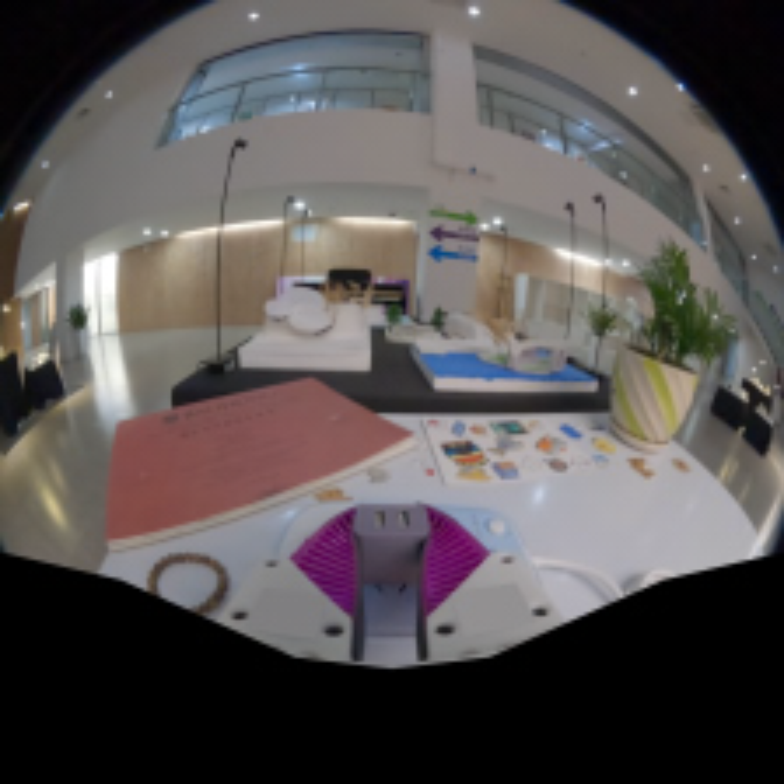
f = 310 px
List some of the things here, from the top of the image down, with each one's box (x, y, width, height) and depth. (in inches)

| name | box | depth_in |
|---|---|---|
| black microphone stand | [203, 140, 45, 234] | 26.0 |
| directional arrow sign | [430, 245, 46, 17] | 122.4 |
| black chair | [326, 270, 45, 20] | 136.2 |
| potted green plant | [385, 304, 17, 28] | 45.4 |
| black display platform | [172, 329, 437, 84] | 26.2 |
| red book | [105, 378, 311, 172] | 10.7 |
| sticker sheet | [424, 416, 192, 70] | 15.0 |
| brown beaded bracelet | [147, 553, 81, 63] | 6.1 |

